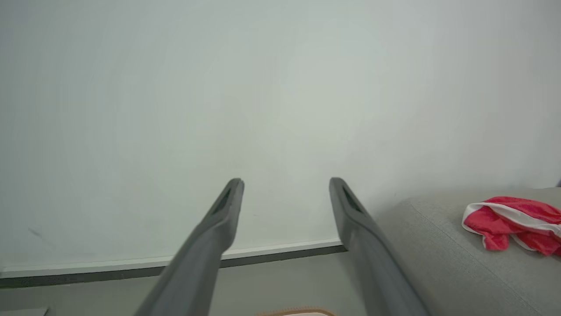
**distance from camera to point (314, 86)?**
~50.3 cm

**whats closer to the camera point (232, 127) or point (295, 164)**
Point (232, 127)

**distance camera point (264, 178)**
~58.1 cm

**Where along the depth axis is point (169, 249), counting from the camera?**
~60.1 cm

